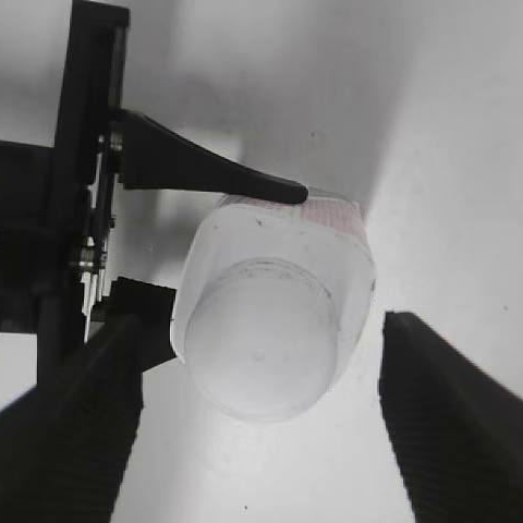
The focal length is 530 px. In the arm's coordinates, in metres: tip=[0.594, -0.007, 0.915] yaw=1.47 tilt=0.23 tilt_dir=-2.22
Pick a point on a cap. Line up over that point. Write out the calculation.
Cap: pixel (259, 351)
Spot straight below the gripper: (269, 333)
Error right in the picture ≈ -0.002 m
Error up in the picture ≈ -0.005 m
Picture right, in the arm's axes = (cos(yaw), sin(yaw)) = (cos(1.47), sin(1.47)) = (0.101, 0.995)
Picture up, in the arm's axes = (-sin(yaw), cos(yaw)) = (-0.995, 0.101)
Move = error right × picture right + error up × picture up = -0.002 × (0.101, 0.995) + (-0.005) × (-0.995, 0.101) = (0.005, -0.002) m
Goal = tip + move = (0.594, -0.007) + (0.005, -0.002) = (0.599, -0.009) m
Distance to move = √(0.005² + (-0.002)²) = 0.005 m
Lined up before moving (within 0.02 m)? 0.005 < 0.02, so yes
